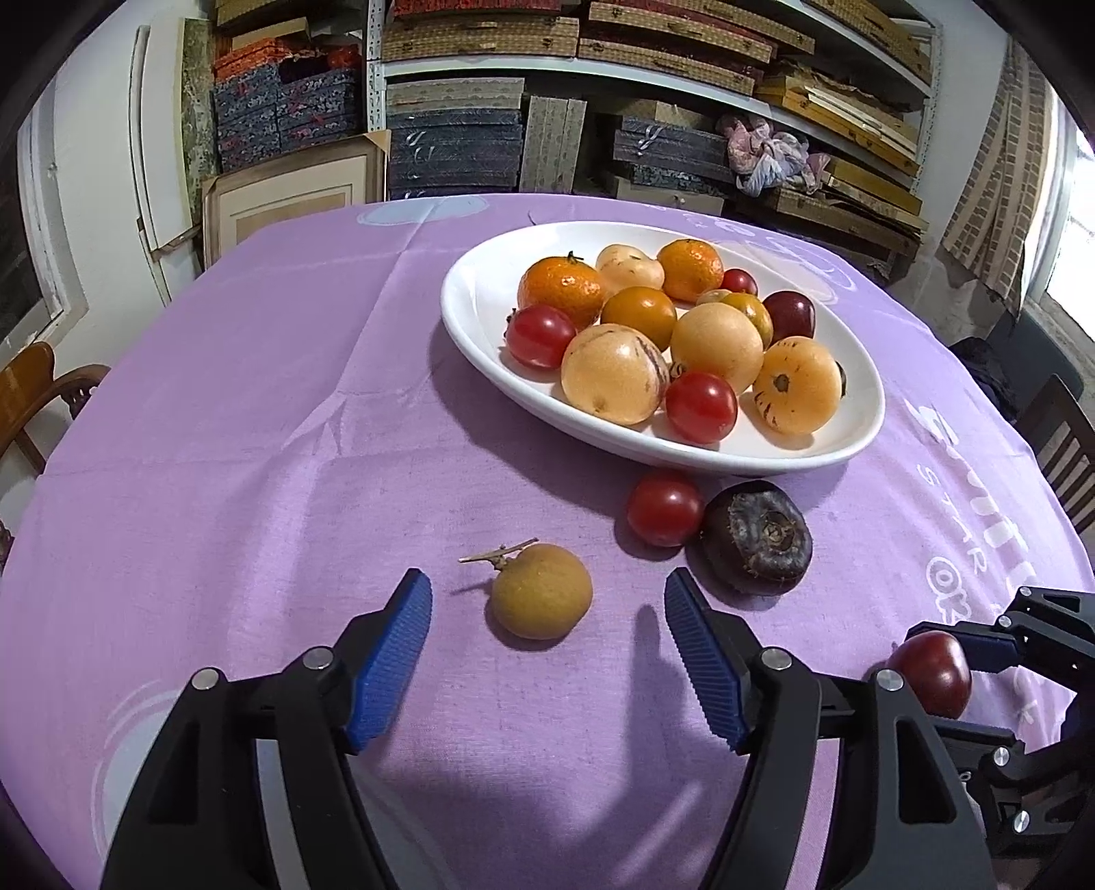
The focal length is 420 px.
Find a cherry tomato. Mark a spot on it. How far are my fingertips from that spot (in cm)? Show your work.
Where the fingertips would meet: pixel (549, 575), depth ≈ 13.1 cm
Cherry tomato: pixel (664, 509), depth ≈ 13.7 cm
Ahead = object depth − fingertip depth = 13.7 − 13.1 = 0.6 cm
Right of the fingertips ≈ 3.9 cm
Down from the fingertips ≈ -2.0 cm
Straight-line distance = √(ahead² + right² + down²) = √(0.6² + 3.9² + (-2.0)²) = 4.4 cm
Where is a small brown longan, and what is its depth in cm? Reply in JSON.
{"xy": [543, 593], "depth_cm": 11.3}
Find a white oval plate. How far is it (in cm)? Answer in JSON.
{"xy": [473, 302], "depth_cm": 21.0}
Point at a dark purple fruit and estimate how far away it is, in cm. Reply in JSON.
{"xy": [757, 538], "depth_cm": 13.0}
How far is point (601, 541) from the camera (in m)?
0.15
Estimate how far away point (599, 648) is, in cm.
12.4
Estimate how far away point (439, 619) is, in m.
0.13
